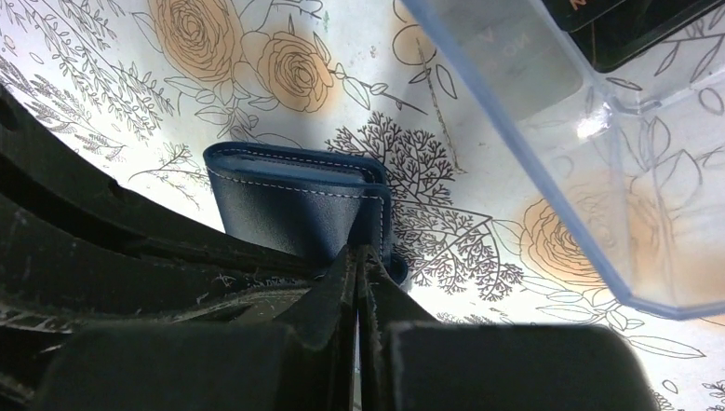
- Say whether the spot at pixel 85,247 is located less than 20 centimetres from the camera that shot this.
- Yes
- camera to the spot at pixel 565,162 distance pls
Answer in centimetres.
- 11.2 centimetres
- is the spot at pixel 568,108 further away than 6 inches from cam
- No
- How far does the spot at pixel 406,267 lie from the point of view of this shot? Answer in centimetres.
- 16.2 centimetres
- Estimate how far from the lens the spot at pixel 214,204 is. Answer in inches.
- 7.7 inches
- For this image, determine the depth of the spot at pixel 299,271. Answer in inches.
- 5.7 inches
